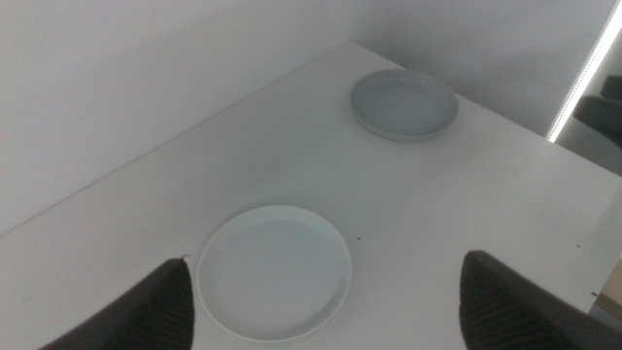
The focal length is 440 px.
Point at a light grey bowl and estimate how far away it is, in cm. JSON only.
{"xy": [403, 102], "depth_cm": 77.1}
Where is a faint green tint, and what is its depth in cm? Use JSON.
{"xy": [272, 272], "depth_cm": 56.6}
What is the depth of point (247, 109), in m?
0.793
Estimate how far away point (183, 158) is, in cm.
71.3
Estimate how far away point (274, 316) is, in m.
0.525
